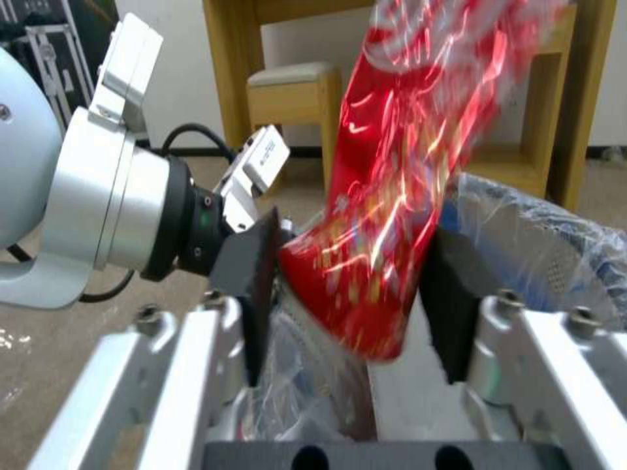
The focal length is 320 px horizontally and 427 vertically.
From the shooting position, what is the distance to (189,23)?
6.056 feet

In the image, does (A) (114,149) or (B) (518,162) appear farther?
(B) (518,162)

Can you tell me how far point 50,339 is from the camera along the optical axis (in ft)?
3.266

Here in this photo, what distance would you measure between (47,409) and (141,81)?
0.865 m

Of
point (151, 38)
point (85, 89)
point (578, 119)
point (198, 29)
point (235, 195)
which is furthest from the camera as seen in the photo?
point (85, 89)

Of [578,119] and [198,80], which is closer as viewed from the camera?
[578,119]

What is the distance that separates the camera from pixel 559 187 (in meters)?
1.085

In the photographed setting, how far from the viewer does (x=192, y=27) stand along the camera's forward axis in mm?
1844

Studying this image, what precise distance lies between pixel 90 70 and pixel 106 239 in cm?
279.9

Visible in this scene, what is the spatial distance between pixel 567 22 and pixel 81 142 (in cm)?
123.8

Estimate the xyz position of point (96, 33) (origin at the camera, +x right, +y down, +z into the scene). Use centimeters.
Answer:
(-157.8, -109.8, 228.3)

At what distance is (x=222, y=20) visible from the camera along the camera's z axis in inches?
53.38

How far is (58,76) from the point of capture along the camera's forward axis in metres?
2.128

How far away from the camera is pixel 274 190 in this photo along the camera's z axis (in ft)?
5.061

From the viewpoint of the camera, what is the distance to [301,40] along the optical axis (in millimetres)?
1647

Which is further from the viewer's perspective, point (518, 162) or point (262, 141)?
point (518, 162)

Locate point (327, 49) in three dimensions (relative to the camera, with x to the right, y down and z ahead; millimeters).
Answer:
(63, -710, 1619)

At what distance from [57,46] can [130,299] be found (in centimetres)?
189.7

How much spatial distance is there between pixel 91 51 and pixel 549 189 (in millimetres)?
2927

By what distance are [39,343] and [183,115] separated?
137.8 centimetres

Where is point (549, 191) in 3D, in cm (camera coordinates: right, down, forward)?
(86.5, -12.3, 117.1)

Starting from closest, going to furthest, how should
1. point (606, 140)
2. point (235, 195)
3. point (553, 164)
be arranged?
point (235, 195)
point (553, 164)
point (606, 140)

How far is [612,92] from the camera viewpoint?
4.274 feet
